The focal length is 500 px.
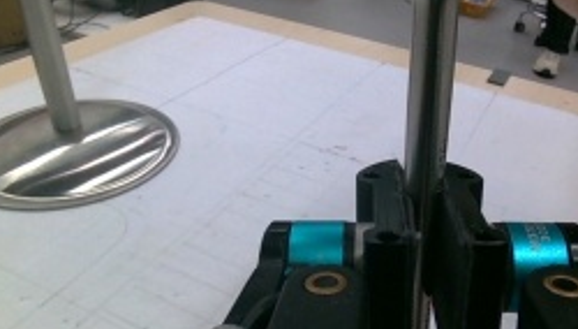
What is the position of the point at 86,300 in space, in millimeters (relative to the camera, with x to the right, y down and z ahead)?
(-104, 71, 278)

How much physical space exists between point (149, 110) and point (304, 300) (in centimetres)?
39.7

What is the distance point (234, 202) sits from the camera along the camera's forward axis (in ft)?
1.133

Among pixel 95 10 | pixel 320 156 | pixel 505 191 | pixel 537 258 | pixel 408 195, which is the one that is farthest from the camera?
pixel 95 10

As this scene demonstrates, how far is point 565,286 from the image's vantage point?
67 millimetres

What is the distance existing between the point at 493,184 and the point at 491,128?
0.088 meters

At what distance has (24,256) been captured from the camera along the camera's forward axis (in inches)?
12.05

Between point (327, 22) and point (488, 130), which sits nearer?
point (488, 130)

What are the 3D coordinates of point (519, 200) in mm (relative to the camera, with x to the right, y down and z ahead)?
(168, 26, 346)

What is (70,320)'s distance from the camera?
0.267m

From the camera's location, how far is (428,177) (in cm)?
9.6

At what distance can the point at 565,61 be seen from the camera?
7.109ft

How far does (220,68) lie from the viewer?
20.64 inches

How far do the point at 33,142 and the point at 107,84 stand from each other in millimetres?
123

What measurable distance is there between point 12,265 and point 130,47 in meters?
0.317

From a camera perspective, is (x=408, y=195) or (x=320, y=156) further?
(x=320, y=156)

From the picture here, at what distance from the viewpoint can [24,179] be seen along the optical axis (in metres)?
0.356

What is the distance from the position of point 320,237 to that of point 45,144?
0.340 m

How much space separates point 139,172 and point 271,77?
189 mm

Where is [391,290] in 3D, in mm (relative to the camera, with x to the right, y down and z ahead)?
(17, 21, 81)

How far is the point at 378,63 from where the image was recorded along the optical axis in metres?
0.548

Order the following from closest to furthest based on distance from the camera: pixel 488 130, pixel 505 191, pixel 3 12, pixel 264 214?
pixel 264 214, pixel 505 191, pixel 488 130, pixel 3 12

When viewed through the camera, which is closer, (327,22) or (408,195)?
(408,195)
